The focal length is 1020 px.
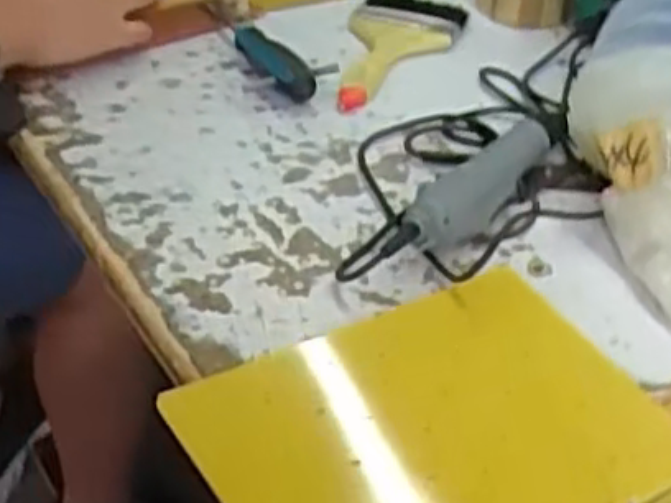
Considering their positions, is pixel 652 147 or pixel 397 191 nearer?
pixel 652 147

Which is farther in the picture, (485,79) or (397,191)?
(485,79)

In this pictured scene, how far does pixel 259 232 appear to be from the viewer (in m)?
0.71

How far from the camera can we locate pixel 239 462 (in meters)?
0.54

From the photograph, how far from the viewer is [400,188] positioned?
2.459 feet

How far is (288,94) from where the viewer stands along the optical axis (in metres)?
0.85

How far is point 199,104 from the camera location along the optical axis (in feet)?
2.83

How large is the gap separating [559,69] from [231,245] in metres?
0.39

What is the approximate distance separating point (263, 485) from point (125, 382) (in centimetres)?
59.4

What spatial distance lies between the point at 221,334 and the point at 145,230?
0.12m

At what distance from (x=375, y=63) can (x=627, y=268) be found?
339mm

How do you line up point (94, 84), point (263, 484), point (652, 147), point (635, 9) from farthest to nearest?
point (94, 84) > point (635, 9) > point (652, 147) > point (263, 484)

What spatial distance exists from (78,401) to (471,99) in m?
0.56

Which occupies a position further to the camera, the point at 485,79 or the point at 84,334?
the point at 84,334

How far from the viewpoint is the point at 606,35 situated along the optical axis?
74.5 cm

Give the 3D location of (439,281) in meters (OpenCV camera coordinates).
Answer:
(0.070, 0.020, 0.684)

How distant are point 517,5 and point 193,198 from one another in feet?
1.44

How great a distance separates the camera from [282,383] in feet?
1.86

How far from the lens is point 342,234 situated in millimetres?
712

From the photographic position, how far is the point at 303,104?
847mm

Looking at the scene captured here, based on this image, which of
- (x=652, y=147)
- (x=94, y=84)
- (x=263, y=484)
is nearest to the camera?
(x=263, y=484)

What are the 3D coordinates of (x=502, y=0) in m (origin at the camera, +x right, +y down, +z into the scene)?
(0.166, -0.245, 1.025)

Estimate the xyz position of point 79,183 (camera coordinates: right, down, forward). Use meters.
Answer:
(-0.176, -0.046, 0.755)
